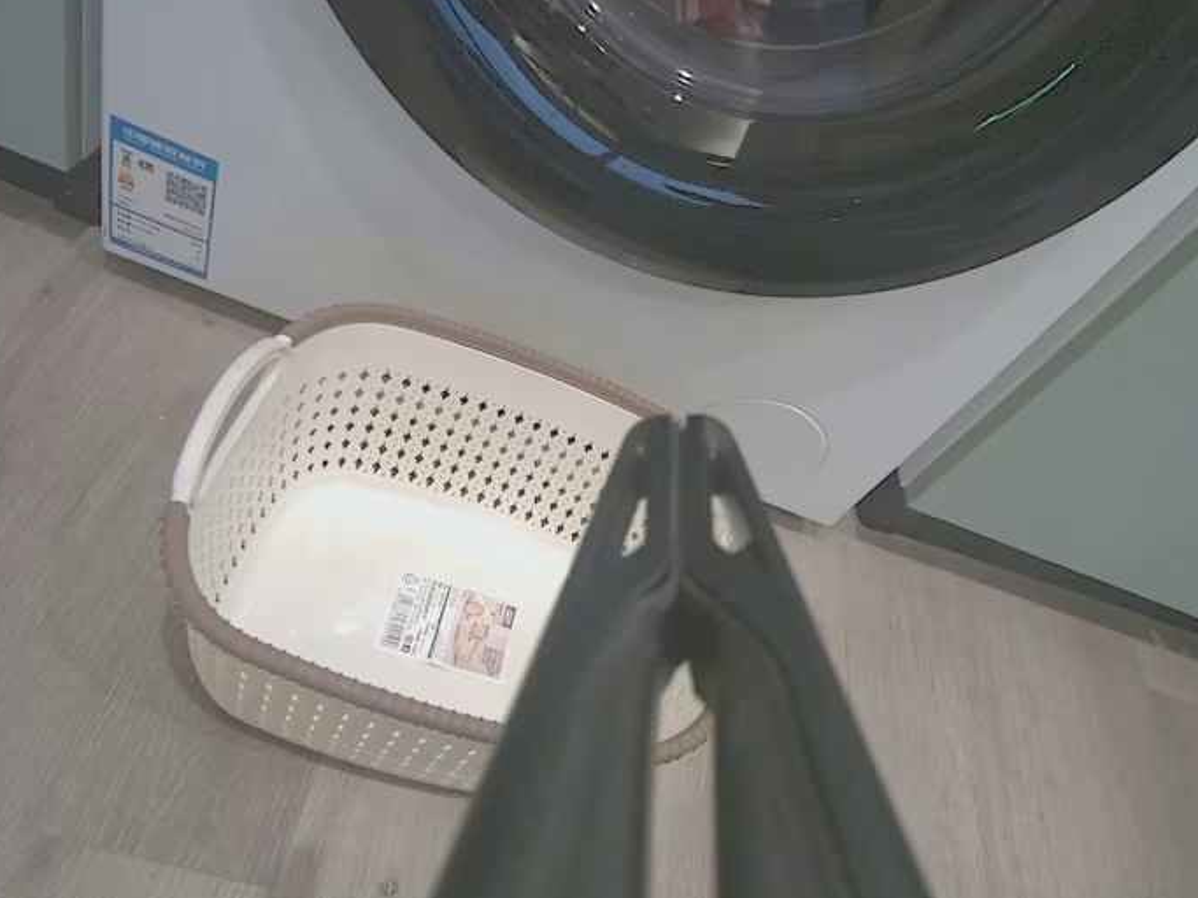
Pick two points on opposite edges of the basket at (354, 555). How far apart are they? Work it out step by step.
Real size ≈ 24.4 cm
Edge pixels: (274, 738), (455, 329)
Apparent size = √((455 - 274)² + (738 - 329)²) = 447 px
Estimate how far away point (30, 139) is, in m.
0.55
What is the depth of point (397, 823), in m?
0.48
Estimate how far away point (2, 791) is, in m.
0.41
